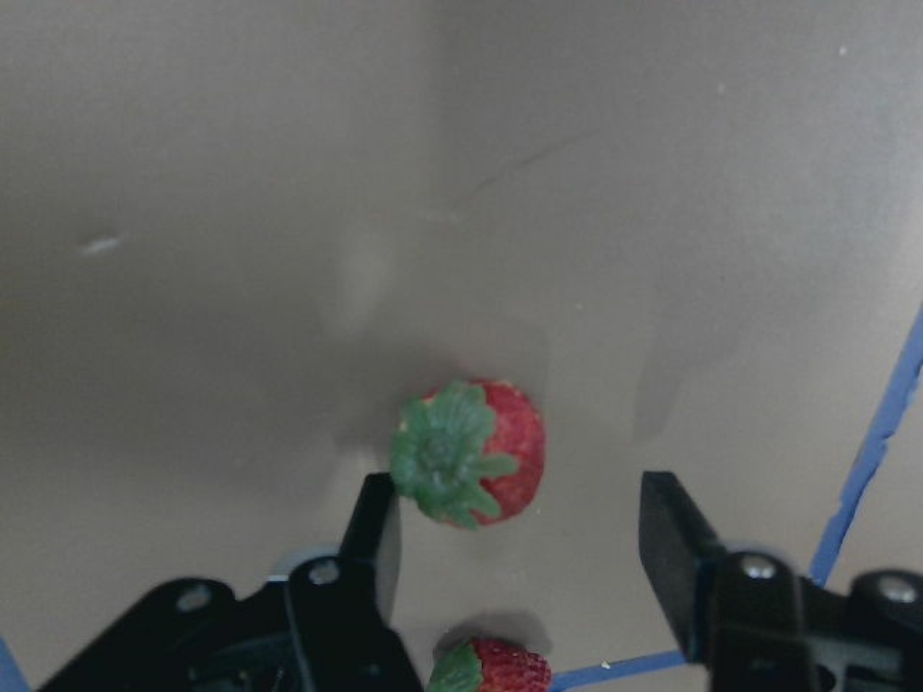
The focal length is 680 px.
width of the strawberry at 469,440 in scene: 2.9 cm
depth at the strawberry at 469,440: 12.2 cm
